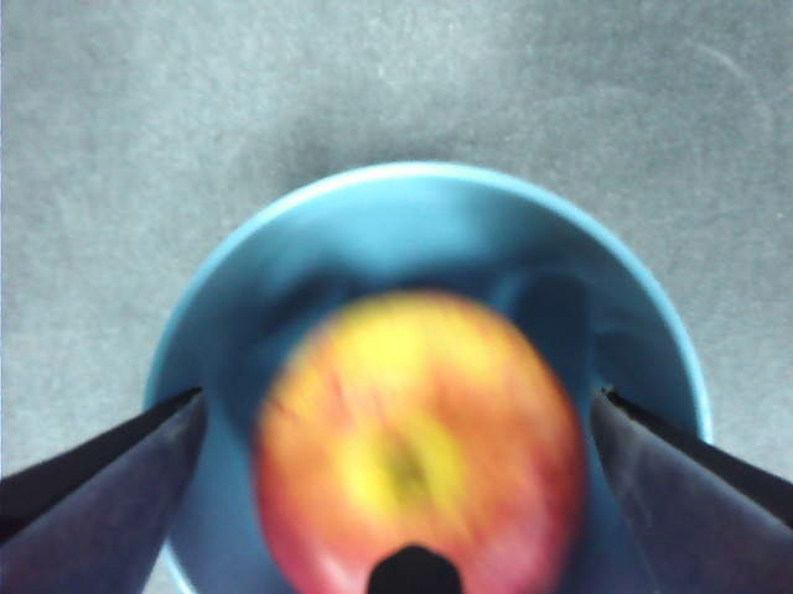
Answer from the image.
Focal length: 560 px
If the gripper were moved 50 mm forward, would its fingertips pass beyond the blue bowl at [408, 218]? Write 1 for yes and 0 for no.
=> 1
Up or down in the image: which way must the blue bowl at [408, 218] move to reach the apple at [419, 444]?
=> down
